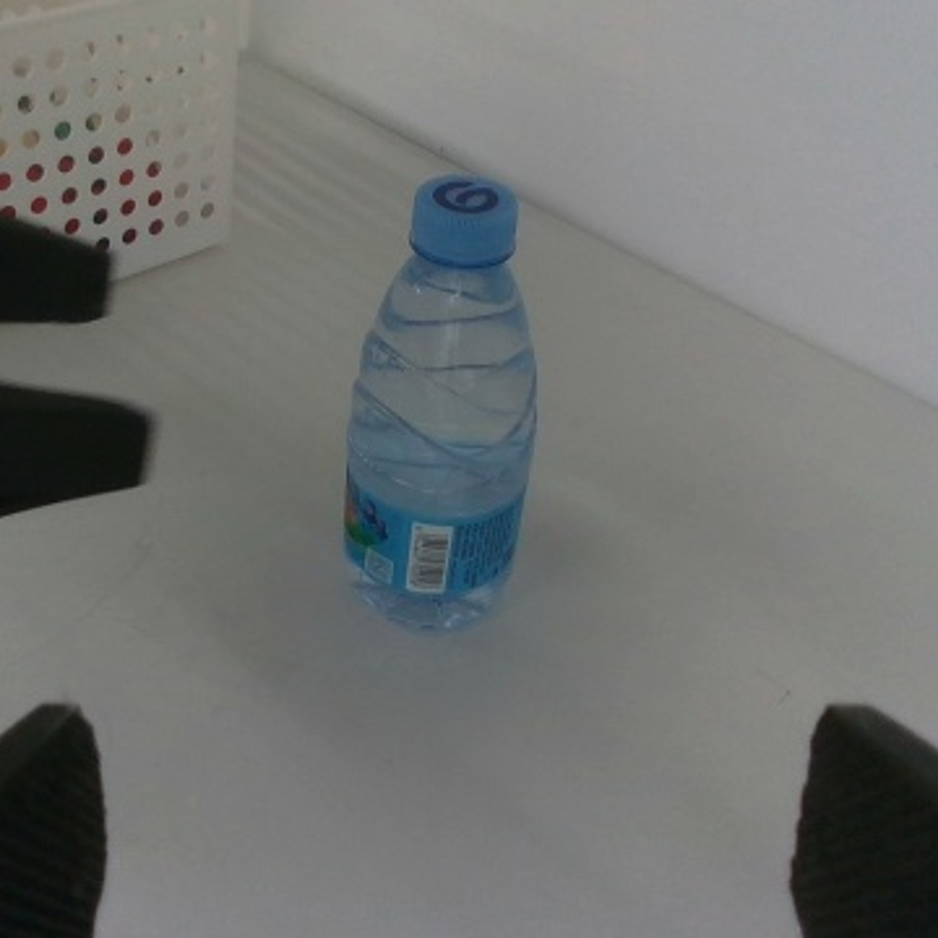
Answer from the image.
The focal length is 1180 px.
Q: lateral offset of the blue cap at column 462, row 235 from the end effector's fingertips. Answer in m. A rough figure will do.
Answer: Right by 0.01 meters
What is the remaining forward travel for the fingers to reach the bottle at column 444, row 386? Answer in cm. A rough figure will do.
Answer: Approximately 25 centimeters
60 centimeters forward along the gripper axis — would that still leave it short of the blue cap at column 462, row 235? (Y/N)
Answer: N
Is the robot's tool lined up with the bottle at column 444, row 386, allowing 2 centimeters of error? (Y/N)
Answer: N
